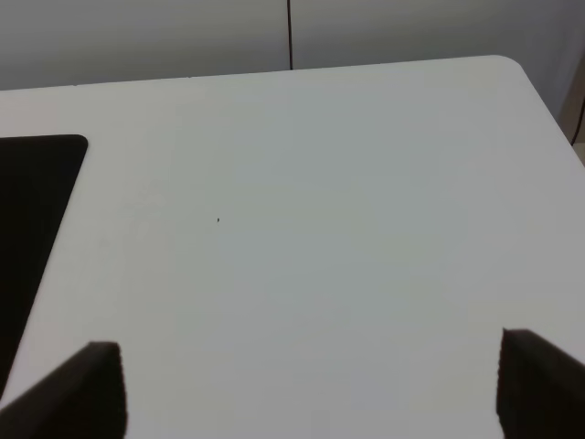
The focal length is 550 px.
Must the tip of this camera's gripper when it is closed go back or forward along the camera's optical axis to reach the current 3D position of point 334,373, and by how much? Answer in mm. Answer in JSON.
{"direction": "forward", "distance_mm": 286}

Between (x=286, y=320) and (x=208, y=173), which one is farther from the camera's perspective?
(x=208, y=173)

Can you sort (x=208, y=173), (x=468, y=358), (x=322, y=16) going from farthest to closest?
(x=322, y=16)
(x=208, y=173)
(x=468, y=358)

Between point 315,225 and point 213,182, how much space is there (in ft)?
0.400

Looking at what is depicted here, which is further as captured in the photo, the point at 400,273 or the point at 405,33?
the point at 405,33

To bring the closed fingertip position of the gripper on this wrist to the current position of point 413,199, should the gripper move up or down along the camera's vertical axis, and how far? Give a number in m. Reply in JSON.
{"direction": "up", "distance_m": 0.053}

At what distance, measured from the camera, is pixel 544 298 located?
1.446 feet

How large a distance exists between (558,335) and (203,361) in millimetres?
267

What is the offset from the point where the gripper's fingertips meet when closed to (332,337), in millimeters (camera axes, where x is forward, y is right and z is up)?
(307, 28, -58)

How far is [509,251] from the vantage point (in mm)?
476

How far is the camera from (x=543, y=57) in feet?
2.674

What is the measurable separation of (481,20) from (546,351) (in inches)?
29.94

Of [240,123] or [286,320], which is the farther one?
[240,123]

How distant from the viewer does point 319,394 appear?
0.395 metres

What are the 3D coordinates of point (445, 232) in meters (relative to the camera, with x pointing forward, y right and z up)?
(0.496, 0.139, -0.008)

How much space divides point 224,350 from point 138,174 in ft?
0.786

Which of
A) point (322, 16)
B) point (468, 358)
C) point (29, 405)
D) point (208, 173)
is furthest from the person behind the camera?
point (322, 16)

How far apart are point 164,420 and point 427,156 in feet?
1.172

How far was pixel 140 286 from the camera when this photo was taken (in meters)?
0.475

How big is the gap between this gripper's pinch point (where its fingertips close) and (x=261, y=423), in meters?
0.285

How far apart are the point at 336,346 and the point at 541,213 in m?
0.234

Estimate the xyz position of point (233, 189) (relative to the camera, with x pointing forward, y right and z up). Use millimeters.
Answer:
(552, -57, 34)

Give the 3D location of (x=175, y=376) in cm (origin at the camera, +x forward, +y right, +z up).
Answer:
(41.2, -8.5, -11.4)

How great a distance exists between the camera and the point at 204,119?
2.097 feet

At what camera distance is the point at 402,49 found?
79.4 cm

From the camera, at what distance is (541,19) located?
775 mm

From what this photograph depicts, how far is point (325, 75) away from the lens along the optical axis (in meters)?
0.692
